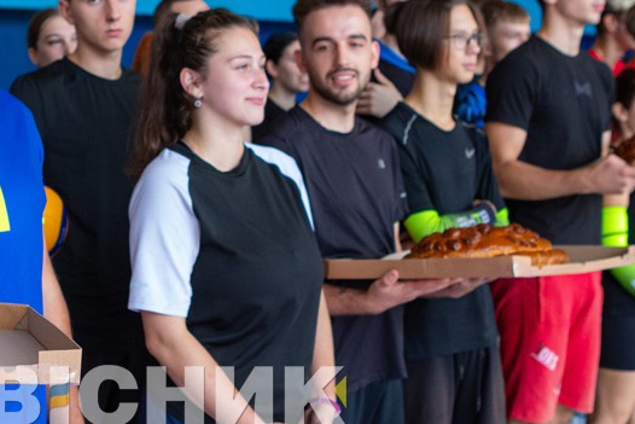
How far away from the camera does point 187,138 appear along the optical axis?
258 centimetres

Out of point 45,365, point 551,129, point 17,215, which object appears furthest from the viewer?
point 551,129

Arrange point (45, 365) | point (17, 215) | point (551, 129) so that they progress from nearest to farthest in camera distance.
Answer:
point (45, 365) → point (17, 215) → point (551, 129)

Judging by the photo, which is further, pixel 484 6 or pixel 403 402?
pixel 484 6

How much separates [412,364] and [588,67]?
137 cm

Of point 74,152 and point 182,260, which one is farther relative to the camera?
point 74,152

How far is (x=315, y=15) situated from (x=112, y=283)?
974mm

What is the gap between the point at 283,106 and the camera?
4386mm

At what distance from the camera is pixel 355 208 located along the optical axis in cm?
303

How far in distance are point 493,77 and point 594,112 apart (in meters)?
0.37

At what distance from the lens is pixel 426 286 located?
9.69ft

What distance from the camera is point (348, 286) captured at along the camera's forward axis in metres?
3.08

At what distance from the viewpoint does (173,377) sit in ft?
8.02

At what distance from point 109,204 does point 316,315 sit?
935 millimetres

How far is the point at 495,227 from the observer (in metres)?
3.11

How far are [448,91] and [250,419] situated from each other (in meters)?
1.36

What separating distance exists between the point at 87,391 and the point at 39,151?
118cm

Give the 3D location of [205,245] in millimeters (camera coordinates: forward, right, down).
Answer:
(2447, -245, 74)

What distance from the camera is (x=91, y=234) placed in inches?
129

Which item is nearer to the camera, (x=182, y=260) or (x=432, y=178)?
(x=182, y=260)

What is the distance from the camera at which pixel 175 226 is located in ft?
7.93

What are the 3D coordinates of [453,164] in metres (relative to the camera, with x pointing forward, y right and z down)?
(3.37, 0.39, -0.14)

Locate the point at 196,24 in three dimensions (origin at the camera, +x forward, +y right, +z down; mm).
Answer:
(2630, -286, -440)
